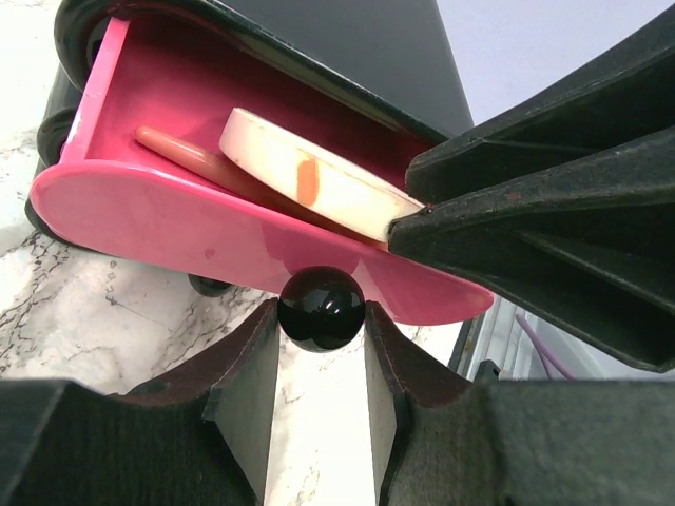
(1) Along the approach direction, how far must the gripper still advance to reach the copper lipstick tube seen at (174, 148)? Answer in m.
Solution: 0.044
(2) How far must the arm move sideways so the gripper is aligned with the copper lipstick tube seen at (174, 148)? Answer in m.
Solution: 0.053 to the left
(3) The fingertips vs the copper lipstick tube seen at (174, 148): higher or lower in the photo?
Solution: lower
